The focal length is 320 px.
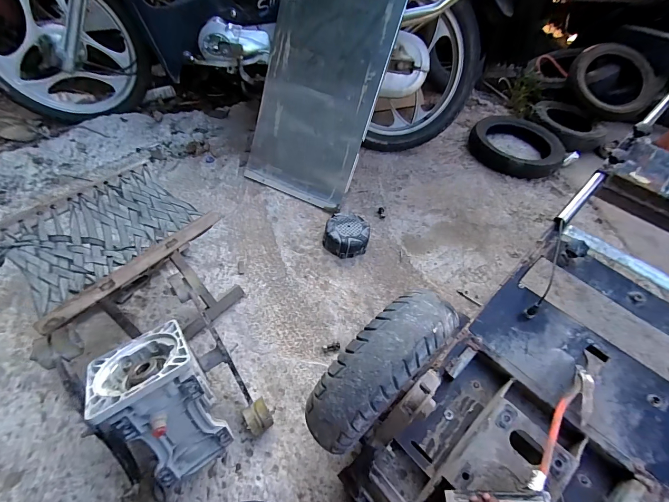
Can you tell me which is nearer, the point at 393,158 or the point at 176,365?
the point at 176,365

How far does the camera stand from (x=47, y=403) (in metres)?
0.635

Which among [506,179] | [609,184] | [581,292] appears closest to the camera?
[609,184]

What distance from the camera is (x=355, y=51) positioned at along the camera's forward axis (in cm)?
89.9

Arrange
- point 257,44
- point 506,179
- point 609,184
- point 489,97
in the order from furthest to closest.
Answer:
point 489,97
point 506,179
point 257,44
point 609,184

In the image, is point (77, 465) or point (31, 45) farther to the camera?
point (31, 45)

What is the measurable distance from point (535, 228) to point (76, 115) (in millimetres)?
1832

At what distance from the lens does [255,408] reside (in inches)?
24.16

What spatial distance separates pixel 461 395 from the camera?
638 mm

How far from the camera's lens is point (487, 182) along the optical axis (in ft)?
3.873

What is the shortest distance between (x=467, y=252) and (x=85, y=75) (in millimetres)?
1523

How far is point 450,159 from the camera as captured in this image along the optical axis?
1223 mm

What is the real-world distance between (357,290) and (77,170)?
1.021 meters

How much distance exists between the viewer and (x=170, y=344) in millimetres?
486

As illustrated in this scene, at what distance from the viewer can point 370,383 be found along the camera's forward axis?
0.379 meters

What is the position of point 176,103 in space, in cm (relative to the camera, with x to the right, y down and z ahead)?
(-68.7, -64.2, 138.5)

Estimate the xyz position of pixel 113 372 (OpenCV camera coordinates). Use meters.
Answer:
(-0.320, 0.176, 0.461)

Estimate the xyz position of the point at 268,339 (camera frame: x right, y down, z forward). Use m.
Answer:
(-0.157, 0.210, 0.754)

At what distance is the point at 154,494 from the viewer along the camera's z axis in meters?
0.548

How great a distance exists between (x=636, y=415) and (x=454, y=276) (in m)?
0.459

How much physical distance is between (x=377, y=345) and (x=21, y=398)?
0.747 metres

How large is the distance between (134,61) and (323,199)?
0.962 metres

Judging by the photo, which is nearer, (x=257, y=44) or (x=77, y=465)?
(x=77, y=465)
